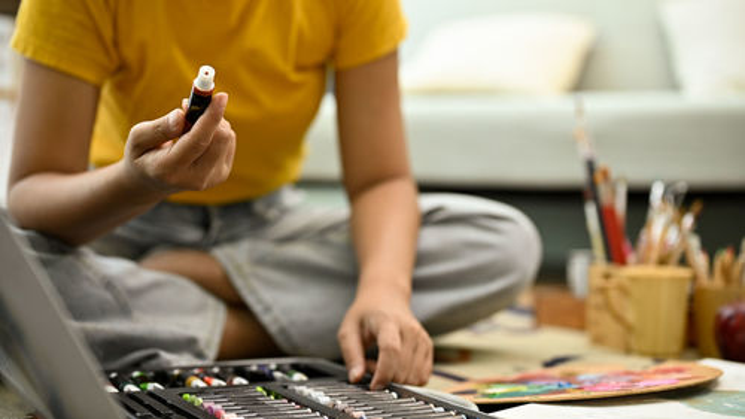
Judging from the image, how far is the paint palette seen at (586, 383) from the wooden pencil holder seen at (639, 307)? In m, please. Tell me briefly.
~0.47 m
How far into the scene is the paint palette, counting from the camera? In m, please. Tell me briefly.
Maybe 1.32 m.
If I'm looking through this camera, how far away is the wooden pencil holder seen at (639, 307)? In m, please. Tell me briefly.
1.77 m from the camera.
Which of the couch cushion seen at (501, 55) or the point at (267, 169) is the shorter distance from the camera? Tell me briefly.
The point at (267, 169), I think.
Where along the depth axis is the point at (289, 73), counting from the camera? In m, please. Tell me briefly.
Approximately 1.52 m.
